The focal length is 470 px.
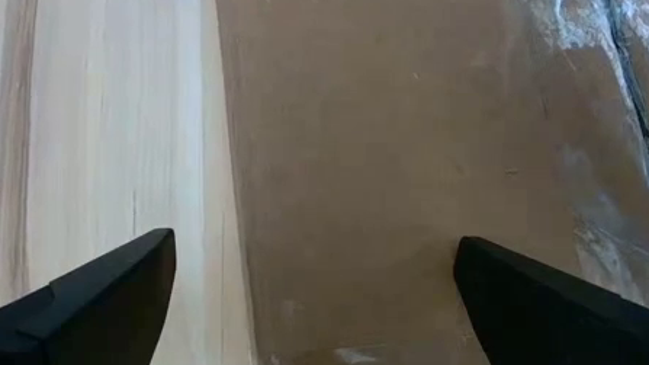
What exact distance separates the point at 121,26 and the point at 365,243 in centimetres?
16.0

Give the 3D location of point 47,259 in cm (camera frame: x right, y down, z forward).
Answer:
(-11.1, 3.1, 17.8)

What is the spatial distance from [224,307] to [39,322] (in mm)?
130

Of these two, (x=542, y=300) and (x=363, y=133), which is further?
(x=363, y=133)

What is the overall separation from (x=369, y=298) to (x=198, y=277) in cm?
9.9

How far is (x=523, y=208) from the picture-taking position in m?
0.122

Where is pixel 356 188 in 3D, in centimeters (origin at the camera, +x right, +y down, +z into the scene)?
(0.7, 0.1, 11.5)

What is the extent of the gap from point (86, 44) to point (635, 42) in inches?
7.95

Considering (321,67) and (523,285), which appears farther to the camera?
(321,67)

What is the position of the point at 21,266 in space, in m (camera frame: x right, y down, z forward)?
(-0.121, 0.034, 0.175)

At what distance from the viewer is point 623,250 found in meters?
0.125

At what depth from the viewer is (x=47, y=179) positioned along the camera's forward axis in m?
0.183

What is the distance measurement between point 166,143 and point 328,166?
0.352 ft

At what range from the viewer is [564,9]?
0.444 feet

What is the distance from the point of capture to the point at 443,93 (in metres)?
0.123

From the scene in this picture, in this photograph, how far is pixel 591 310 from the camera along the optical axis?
2.87 inches

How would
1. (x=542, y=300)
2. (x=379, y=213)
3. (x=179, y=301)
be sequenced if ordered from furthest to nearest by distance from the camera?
(x=179, y=301), (x=379, y=213), (x=542, y=300)

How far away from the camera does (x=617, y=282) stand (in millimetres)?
122

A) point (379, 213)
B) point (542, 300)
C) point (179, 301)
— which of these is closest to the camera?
point (542, 300)

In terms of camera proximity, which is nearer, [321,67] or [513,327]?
[513,327]

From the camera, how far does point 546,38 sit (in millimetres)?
132

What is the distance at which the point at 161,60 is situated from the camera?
0.203 metres

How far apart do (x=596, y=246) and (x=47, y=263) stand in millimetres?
186
